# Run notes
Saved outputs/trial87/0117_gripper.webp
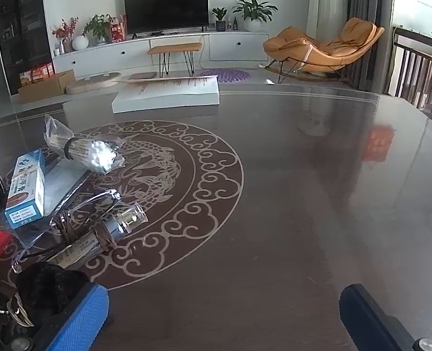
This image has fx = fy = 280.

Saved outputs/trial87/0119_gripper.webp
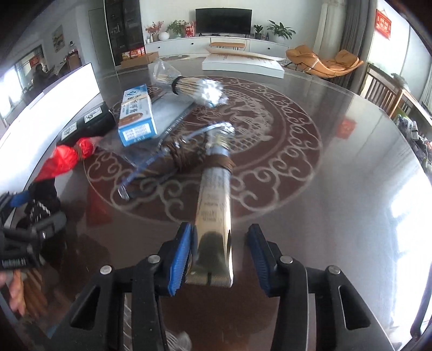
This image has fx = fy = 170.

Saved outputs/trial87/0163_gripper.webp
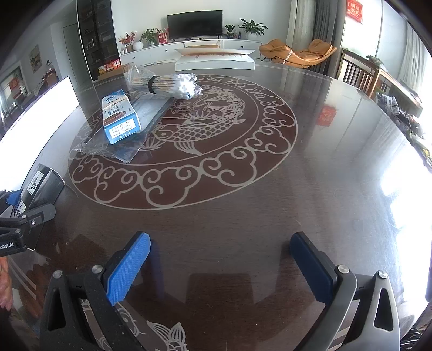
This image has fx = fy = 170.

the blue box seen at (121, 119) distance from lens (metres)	0.15
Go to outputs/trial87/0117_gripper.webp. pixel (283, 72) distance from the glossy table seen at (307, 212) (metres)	2.36
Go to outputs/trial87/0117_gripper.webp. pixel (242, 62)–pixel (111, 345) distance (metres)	2.90
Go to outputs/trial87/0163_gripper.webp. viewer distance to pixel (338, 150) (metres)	0.17
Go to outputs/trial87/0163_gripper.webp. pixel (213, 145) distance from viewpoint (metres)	0.17
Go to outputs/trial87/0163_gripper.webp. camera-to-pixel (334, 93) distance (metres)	0.30
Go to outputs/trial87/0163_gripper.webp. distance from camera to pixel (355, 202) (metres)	0.13
